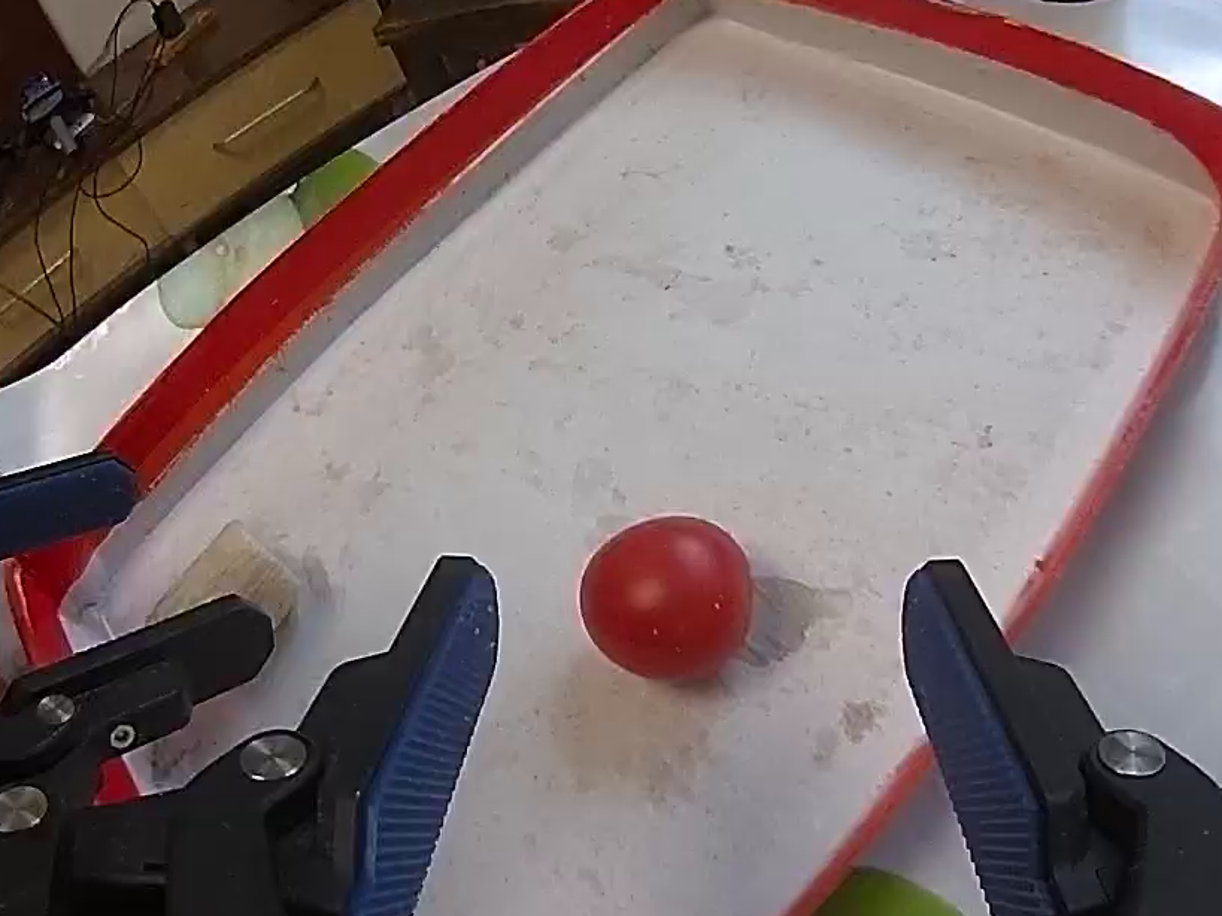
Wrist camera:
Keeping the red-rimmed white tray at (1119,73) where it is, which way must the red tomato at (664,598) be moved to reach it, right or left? Right.
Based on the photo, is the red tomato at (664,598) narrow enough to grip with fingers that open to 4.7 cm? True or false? True.
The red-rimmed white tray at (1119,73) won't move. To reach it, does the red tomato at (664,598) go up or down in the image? Up.
